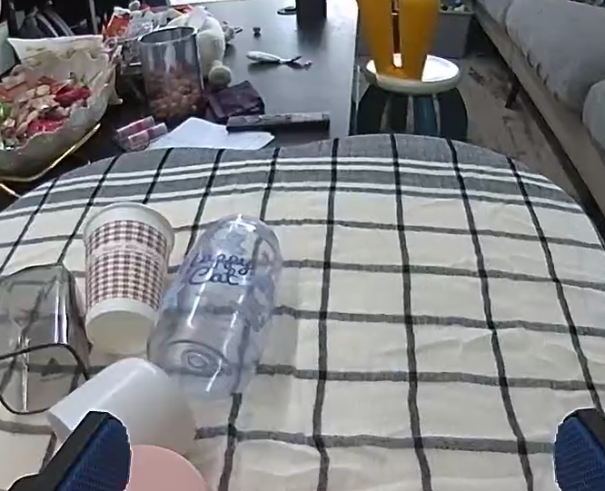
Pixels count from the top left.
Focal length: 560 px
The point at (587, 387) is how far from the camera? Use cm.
Close to 32.7 centimetres.
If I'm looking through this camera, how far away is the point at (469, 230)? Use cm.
46.9 centimetres from the camera.
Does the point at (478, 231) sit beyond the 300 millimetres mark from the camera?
yes
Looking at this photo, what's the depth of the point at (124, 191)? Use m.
Maybe 0.560 metres.
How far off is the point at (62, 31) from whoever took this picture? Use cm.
I'd estimate 230.6 centimetres.
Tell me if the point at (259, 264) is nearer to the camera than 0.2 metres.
no
